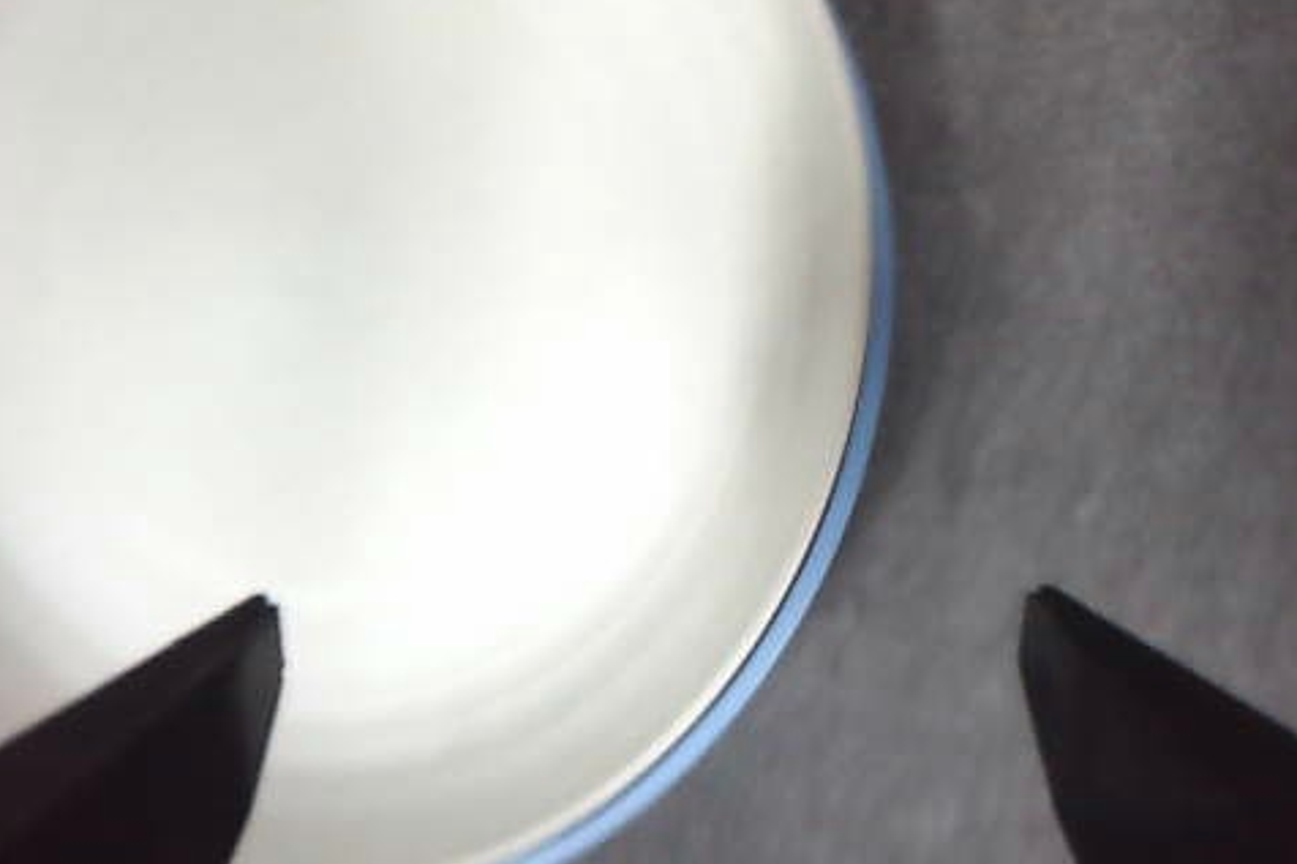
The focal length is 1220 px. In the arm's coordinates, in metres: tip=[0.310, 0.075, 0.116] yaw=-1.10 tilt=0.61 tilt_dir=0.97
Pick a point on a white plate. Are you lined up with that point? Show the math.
White plate: pixel (320, 156)
Where the gripper would land if lowered vertically: (791, 600)
Offset right in the picture ≈ -0.092 m
Offset up in the picture ≈ 0.081 m
Picture right, in the arm's axes = (cos(yaw), sin(yaw)) = (cos(-1.10), sin(-1.10)) = (0.454, -0.891)
Picture up, in the arm's axes = (-sin(yaw), cos(yaw)) = (0.891, 0.454)
Move = offset right × picture right + offset up × picture up = -0.092 × (0.454, -0.891) + 0.081 × (0.891, 0.454) = (0.030, 0.119) m
Goal = tip + move = (0.310, 0.075) + (0.030, 0.119) = (0.340, 0.194) m
Length of the move = √(0.030² + 0.119²) = 0.123 m
Lined up (within 0.02 m)? 0.123 ≥ 0.02, so no
